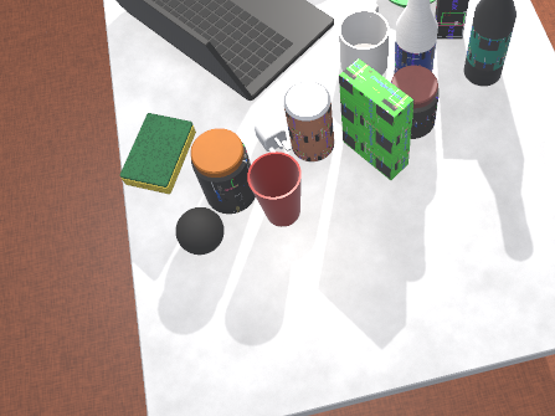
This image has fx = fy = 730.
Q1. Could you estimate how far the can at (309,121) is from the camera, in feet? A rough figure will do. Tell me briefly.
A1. Looks like 3 feet.

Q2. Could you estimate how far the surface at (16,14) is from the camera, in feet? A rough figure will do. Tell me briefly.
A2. Looks like 7 feet.

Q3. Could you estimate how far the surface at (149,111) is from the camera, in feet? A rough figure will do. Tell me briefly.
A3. Looks like 4 feet.

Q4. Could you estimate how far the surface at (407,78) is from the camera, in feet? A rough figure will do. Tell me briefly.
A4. Looks like 3 feet.

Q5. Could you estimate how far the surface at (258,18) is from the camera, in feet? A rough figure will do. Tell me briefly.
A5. Looks like 4 feet.

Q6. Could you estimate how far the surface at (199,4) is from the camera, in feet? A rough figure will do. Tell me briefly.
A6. Looks like 4 feet.

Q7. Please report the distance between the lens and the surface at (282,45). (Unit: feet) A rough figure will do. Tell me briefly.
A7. Depth: 4 feet.

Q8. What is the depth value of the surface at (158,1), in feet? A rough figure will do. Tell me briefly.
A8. 4 feet or so.

